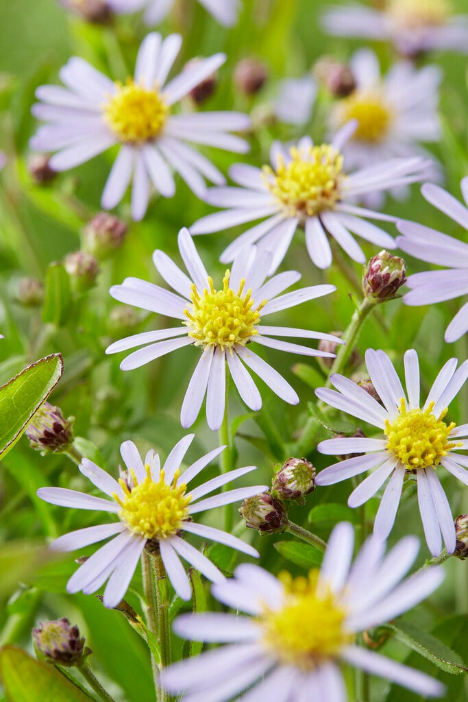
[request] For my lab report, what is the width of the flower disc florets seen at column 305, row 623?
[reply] 1.1 centimeters
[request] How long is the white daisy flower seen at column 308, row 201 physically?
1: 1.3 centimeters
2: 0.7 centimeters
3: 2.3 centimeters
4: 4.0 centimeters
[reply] 4
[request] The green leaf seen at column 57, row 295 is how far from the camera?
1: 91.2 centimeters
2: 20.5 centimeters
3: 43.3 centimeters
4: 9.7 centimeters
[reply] 2
